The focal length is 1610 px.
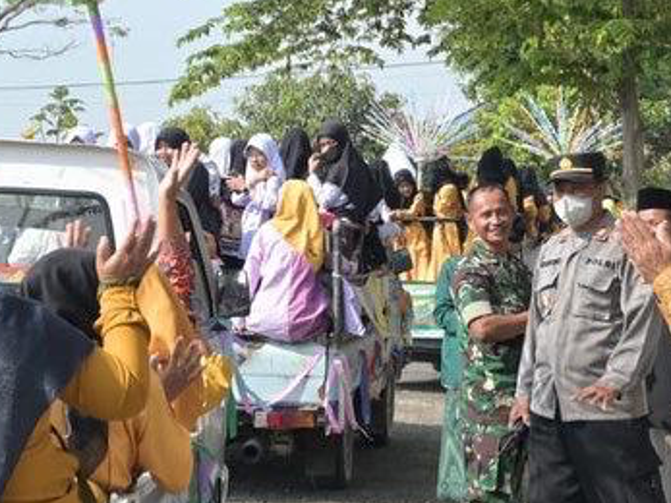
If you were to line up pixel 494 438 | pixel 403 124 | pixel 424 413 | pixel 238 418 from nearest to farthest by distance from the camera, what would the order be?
pixel 494 438 → pixel 238 418 → pixel 424 413 → pixel 403 124

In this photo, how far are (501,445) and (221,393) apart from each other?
213 centimetres

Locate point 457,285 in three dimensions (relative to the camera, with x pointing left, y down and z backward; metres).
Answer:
(-0.57, 0.16, -7.56)

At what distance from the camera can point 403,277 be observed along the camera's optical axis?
17.2 metres

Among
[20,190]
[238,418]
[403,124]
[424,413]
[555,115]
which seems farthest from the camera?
[403,124]

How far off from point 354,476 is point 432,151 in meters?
16.0

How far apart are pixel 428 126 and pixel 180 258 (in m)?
22.5

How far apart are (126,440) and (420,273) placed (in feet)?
41.0

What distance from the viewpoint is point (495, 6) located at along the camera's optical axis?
14.2m

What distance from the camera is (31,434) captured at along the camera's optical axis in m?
3.64

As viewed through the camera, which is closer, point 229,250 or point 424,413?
point 229,250

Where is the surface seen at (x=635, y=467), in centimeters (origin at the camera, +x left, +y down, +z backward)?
(-120, 86, -648)

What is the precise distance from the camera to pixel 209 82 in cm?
1711

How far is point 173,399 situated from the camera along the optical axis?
480 cm

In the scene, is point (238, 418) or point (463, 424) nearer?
point (463, 424)

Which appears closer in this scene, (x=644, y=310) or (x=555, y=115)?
(x=644, y=310)

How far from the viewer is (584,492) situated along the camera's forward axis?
21.9 ft

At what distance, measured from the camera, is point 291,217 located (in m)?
10.6

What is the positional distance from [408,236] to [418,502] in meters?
6.61

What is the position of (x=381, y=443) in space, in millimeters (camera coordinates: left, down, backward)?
(-371, 1542, -12920)

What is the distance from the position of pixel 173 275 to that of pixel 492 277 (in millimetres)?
2145

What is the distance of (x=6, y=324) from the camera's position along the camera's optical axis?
3.55m

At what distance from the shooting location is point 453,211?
53.6 ft
